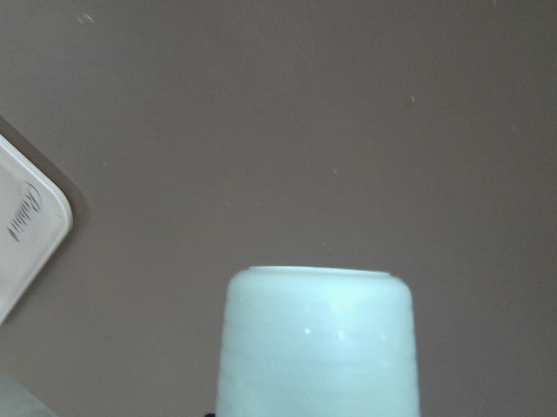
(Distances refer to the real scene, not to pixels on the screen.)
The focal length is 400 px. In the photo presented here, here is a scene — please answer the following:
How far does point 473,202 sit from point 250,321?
0.21 metres

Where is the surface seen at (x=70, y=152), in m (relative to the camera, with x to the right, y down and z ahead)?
(-0.171, -0.048, 0.330)

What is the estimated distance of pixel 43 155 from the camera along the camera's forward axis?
0.34 metres

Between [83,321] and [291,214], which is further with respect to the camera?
[83,321]

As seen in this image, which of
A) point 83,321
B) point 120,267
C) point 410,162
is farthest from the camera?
point 83,321

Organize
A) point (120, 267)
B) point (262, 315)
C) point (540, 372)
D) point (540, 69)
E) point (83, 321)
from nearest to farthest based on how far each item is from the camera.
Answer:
point (262, 315), point (540, 69), point (540, 372), point (120, 267), point (83, 321)

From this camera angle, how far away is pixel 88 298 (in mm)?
446

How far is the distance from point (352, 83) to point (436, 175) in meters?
0.08

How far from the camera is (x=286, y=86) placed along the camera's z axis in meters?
0.25

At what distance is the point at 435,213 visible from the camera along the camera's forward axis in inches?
10.90

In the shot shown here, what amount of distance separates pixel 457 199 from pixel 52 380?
0.61 metres

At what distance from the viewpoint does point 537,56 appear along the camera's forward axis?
209mm

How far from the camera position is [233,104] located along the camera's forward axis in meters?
0.27

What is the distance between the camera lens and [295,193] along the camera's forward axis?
0.30m

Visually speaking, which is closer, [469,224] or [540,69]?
[540,69]

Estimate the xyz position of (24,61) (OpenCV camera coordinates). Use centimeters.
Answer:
(-18.3, -10.8, 28.9)

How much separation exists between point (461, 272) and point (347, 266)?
0.08 metres

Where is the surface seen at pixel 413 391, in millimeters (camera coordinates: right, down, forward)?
(34, 46, 103)

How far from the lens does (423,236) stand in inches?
11.41

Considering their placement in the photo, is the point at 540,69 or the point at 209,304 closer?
the point at 540,69

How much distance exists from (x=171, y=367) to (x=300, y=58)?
394 millimetres

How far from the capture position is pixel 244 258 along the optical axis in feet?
1.14

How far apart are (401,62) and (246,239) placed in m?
0.18
